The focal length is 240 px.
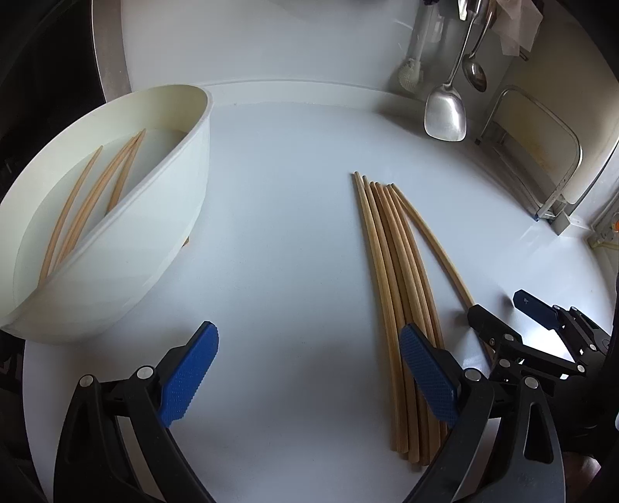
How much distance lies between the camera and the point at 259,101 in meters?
0.320

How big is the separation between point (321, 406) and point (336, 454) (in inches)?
1.27

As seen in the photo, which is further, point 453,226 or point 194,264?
point 453,226

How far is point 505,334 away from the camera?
0.109m

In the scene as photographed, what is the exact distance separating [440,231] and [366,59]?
30.7 centimetres

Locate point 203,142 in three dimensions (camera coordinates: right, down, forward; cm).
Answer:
(-6.9, -7.6, 13.2)

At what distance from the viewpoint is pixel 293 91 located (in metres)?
0.311

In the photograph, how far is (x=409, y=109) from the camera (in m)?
0.340

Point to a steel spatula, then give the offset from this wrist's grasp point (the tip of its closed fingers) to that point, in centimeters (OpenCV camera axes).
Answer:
[444, 108], offset (20.7, -26.4, 13.6)

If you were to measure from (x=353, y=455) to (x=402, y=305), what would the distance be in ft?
0.340

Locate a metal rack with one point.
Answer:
(542,154)

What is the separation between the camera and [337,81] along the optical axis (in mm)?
310

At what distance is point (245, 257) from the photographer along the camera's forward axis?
164mm

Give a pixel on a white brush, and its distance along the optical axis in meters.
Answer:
(411, 74), 0.276 meters

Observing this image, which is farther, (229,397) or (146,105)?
(146,105)

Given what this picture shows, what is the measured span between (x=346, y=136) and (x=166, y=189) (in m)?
0.245

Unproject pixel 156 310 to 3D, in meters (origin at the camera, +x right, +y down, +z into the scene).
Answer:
(-0.102, 0.035, 0.134)

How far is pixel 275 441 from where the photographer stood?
0.102m

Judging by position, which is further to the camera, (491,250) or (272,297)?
(491,250)

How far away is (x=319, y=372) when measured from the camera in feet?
0.417

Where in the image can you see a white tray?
(162, 216)
